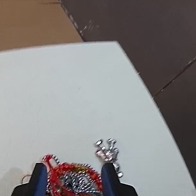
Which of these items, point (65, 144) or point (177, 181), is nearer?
point (65, 144)

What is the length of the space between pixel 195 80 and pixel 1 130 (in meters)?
0.551

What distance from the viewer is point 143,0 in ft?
2.096

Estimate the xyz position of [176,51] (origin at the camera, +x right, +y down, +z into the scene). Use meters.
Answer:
(0.249, -0.149, 0.583)

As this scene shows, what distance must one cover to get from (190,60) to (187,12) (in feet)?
0.477

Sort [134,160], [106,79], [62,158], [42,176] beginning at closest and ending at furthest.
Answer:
[42,176] → [62,158] → [134,160] → [106,79]

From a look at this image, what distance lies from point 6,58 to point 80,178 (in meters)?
0.146

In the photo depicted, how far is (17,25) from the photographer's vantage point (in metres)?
0.850

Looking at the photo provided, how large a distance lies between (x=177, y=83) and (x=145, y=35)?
7.98 inches

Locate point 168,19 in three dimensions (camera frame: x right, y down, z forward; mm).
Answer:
(231, -254, 580)

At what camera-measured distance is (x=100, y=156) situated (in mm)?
187

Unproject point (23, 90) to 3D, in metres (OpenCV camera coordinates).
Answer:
(-0.073, -0.008, 0.187)

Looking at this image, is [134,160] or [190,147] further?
[190,147]

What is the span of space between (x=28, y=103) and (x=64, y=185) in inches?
3.36

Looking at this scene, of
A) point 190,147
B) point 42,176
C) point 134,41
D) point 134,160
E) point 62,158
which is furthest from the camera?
point 134,41

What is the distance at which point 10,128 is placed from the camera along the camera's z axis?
0.162 meters

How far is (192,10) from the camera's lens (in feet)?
1.657

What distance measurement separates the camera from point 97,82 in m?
0.232

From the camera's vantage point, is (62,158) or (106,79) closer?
(62,158)

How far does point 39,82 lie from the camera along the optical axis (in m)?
0.200

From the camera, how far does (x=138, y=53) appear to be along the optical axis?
71.2cm

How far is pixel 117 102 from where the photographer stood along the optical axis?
0.230 metres
